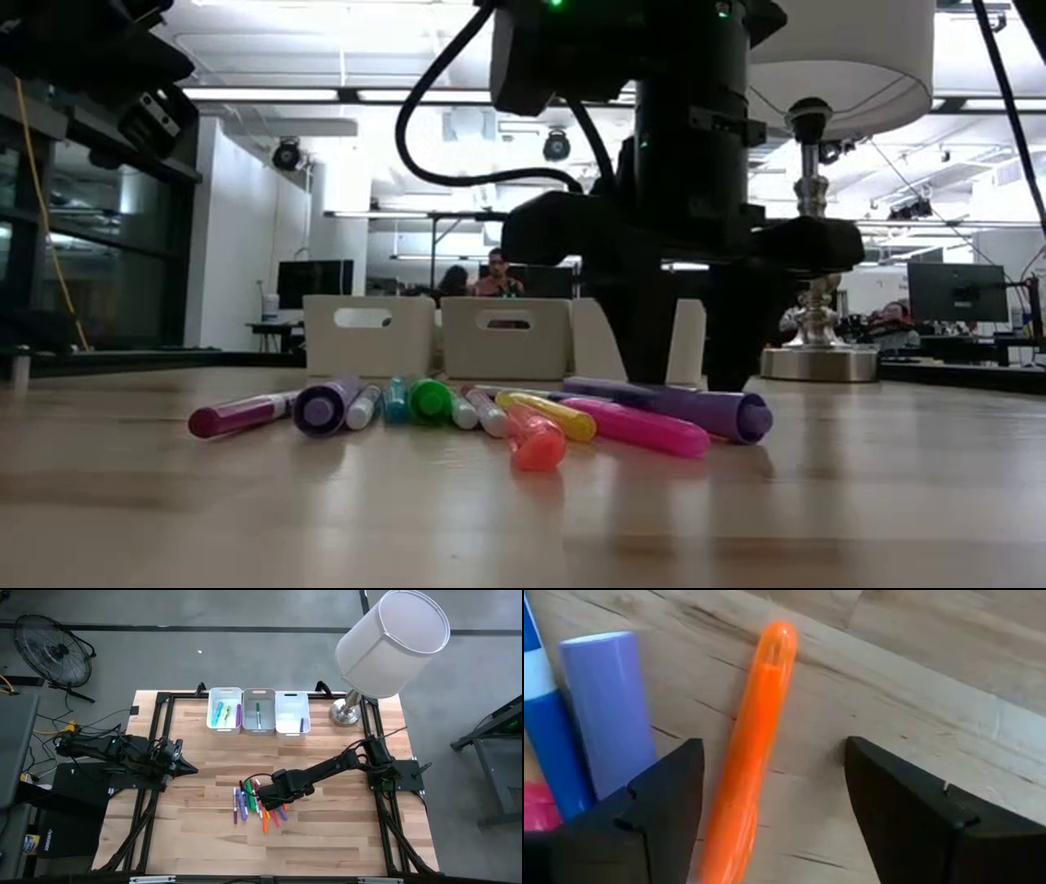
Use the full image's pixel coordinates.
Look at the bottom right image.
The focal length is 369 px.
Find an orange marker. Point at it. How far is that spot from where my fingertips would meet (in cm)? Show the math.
Where the fingertips would meet: pixel (780, 752), depth: about 10.9 cm
Orange marker: pixel (751, 757), depth: about 10.3 cm
Ahead = object depth - fingertip depth = 10.3 - 10.9 = -0.6 cm
Right of the fingertips: about -0.9 cm
Down from the fingertips: about 0.0 cm
Distance = sqrt(ahead^2 + right^2 + down^2) = sqrt((-0.6)^2 + (-0.9)^2 + 0.0^2) = 1.1 cm
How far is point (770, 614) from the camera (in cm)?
9.8
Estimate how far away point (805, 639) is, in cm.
10.0
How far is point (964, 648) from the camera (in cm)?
10.1
